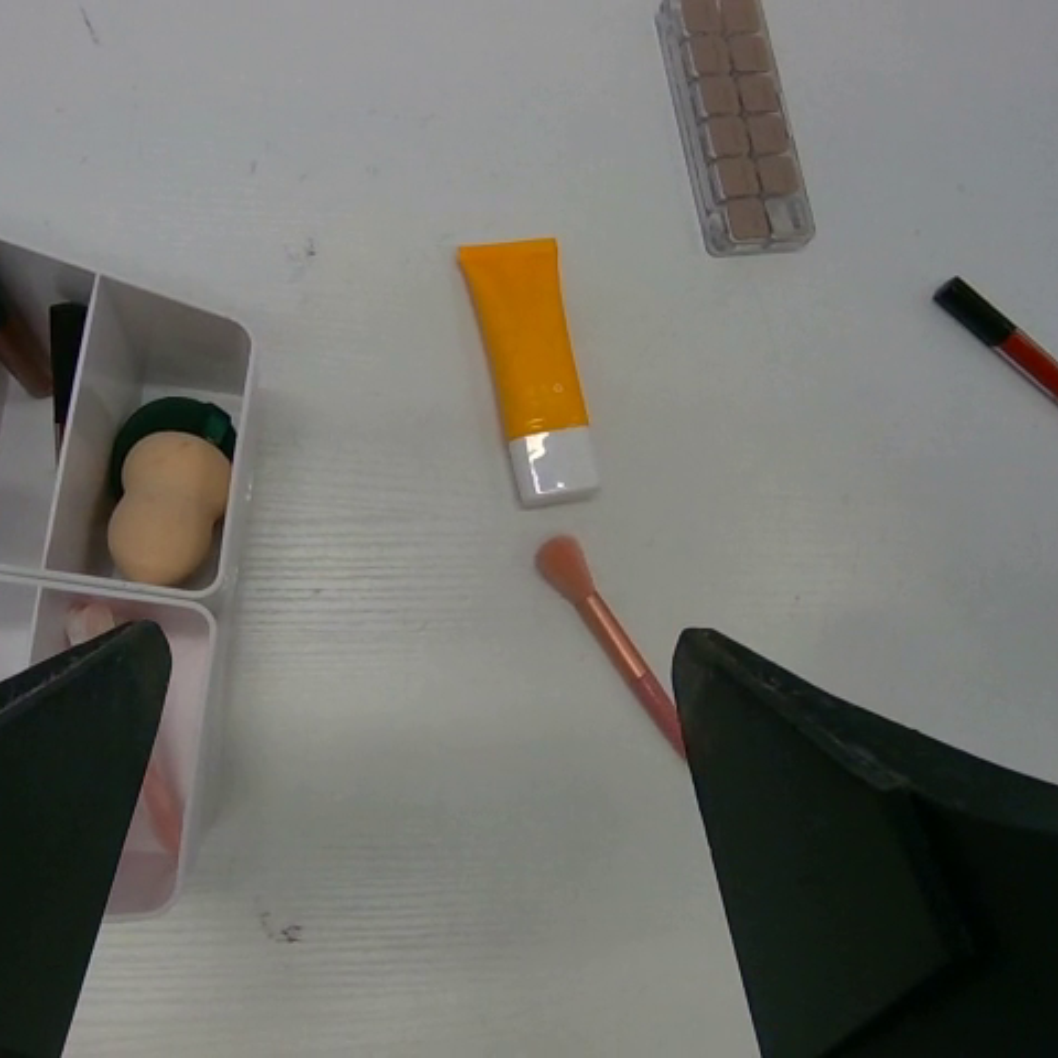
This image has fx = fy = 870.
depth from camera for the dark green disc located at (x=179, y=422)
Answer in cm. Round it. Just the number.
31

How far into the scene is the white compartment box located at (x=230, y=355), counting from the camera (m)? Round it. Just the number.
0.31

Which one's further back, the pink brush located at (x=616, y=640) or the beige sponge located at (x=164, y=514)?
pink brush

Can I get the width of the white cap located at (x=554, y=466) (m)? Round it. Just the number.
0.03

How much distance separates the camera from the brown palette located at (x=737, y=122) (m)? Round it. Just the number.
0.40

